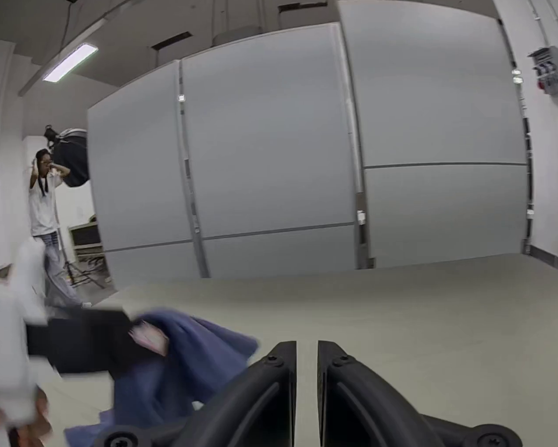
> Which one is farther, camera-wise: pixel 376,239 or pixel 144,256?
Pixel 144,256.
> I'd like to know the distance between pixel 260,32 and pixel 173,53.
About 4.53 m.
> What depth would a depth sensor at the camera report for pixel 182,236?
About 1.58 m.
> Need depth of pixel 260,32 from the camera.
About 3.50 m.
